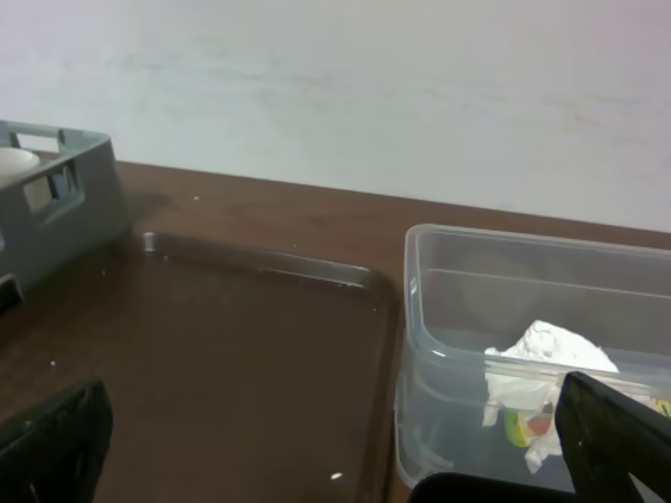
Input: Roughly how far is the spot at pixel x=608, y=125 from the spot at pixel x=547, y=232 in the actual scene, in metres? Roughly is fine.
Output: 0.14 metres
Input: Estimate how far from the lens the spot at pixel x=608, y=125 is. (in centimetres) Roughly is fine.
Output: 53 centimetres
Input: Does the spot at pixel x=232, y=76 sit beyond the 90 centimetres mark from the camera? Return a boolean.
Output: False
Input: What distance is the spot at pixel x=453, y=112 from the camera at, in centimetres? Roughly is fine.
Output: 55 centimetres
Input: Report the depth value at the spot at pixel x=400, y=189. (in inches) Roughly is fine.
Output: 24 inches
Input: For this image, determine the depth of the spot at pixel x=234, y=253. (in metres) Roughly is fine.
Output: 0.45 metres
